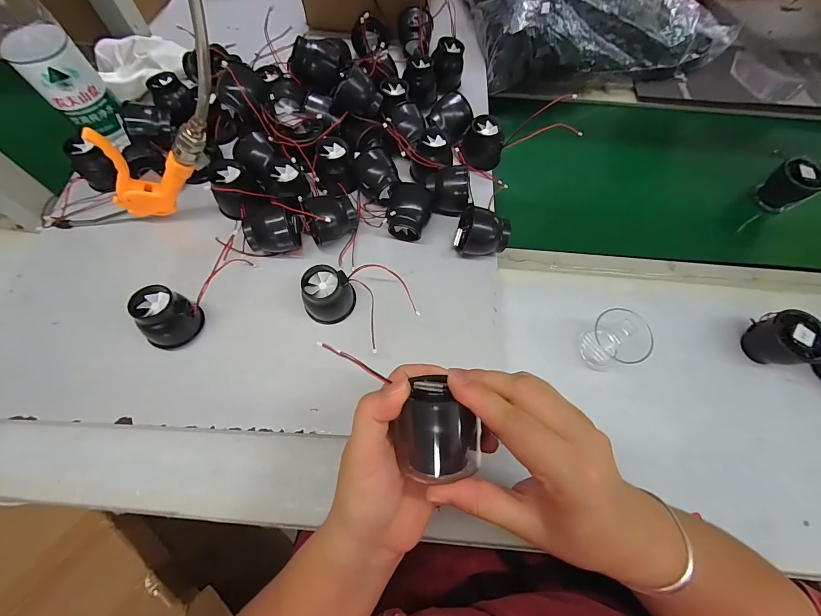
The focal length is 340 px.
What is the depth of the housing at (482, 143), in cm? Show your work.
Edges: (482, 114), (482, 170)
Actual size ≈ 7.6 cm
Apparent size = 170 - 114 = 56 px
Depth = focal length * actual size / apparent size = 340 * 7.6 / 56 = 46.1 cm
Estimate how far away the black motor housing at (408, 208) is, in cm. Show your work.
Edges: (408, 182), (408, 241)
Actual size ≈ 7.2 cm
Apparent size = 241 - 182 = 59 px
Depth = focal length * actual size / apparent size = 340 * 7.2 / 59 = 41.5 cm
